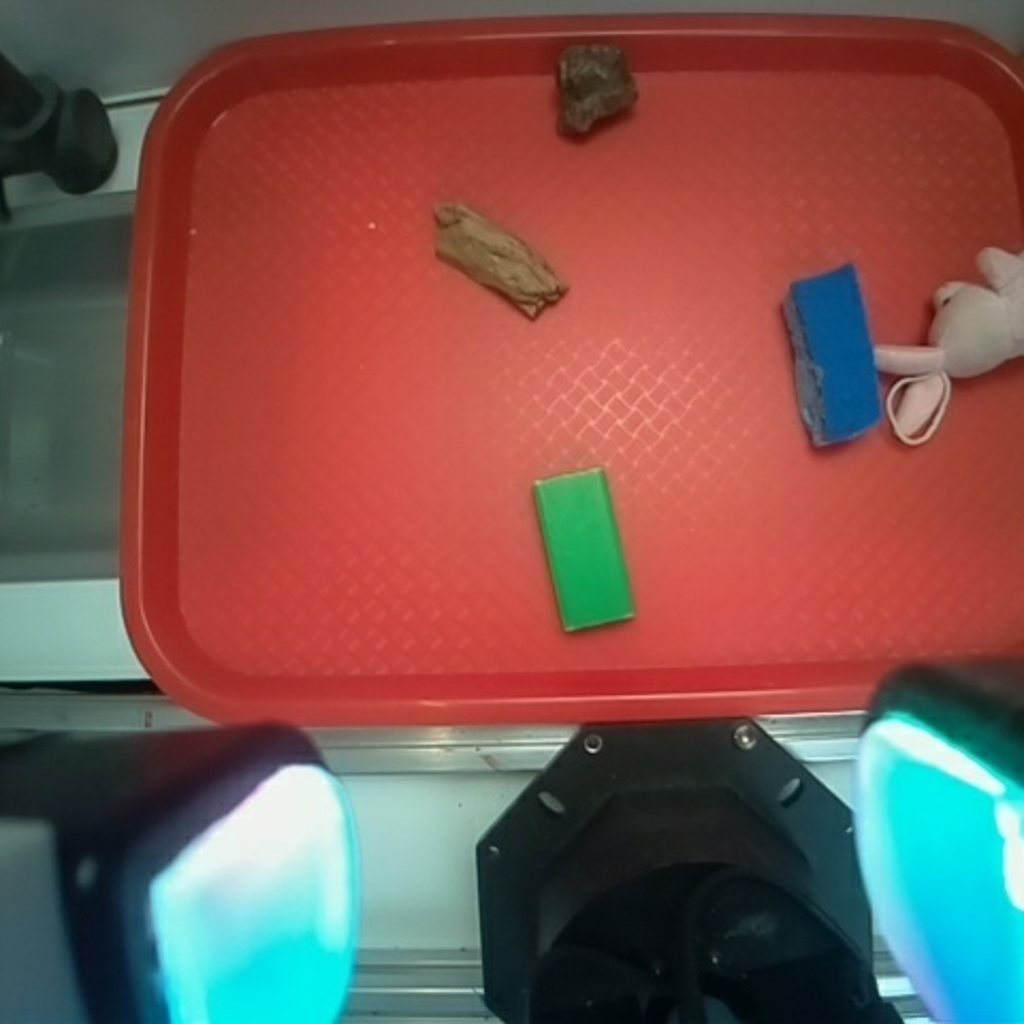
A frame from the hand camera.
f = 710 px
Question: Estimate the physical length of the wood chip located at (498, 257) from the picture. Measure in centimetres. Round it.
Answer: That's around 6 cm.

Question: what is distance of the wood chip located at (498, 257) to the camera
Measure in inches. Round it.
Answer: Somewhere near 12 in.

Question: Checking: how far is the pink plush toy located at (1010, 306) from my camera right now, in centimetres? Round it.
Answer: The pink plush toy located at (1010, 306) sits about 28 cm away.

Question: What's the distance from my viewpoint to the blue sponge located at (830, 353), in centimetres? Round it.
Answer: Close to 29 cm.

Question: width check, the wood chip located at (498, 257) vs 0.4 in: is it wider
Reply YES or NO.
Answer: YES

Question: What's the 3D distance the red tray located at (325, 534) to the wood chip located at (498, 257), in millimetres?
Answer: 138 mm or so.

